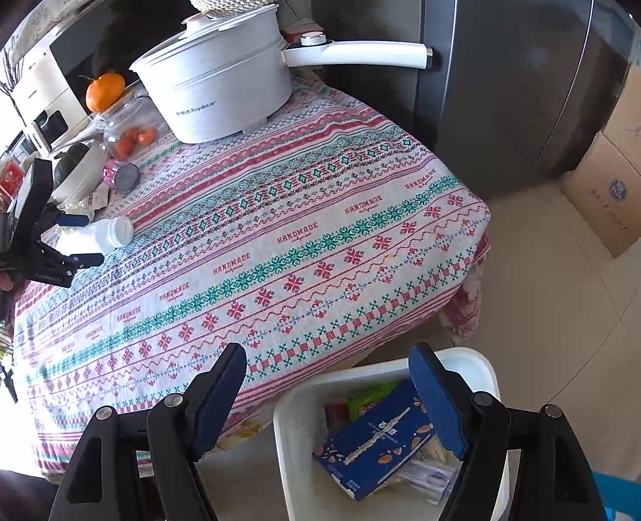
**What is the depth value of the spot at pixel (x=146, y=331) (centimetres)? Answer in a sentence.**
The distance between the lens and the spot at pixel (x=146, y=331) is 22.7 cm.

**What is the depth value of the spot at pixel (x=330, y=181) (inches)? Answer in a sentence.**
From the lens, the spot at pixel (x=330, y=181) is about 11.0 in away.

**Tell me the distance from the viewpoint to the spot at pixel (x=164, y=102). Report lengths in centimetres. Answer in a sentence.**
Relative to the camera, the spot at pixel (x=164, y=102) sits at a depth of 28.2 cm.

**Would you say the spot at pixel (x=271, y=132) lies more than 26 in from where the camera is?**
nope

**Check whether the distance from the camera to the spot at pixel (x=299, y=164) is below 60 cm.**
yep

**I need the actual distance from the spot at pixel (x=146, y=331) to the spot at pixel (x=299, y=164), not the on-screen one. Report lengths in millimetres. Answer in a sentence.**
The real-world distance between the spot at pixel (x=146, y=331) and the spot at pixel (x=299, y=164) is approximately 253 mm.

